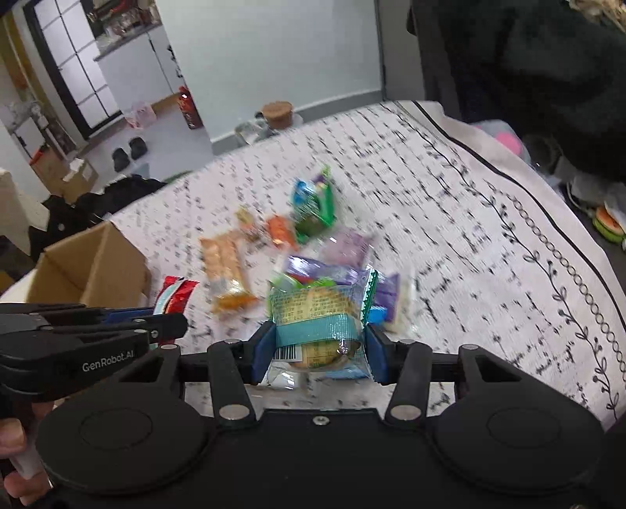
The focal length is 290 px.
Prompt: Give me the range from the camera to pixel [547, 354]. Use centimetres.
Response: 17.9

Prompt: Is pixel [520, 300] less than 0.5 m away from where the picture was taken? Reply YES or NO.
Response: YES

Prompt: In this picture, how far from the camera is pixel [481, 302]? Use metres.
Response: 0.221

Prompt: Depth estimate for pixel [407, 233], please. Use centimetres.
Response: 27.3

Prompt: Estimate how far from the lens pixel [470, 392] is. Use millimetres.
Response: 61

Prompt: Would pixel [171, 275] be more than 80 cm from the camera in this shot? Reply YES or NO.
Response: NO

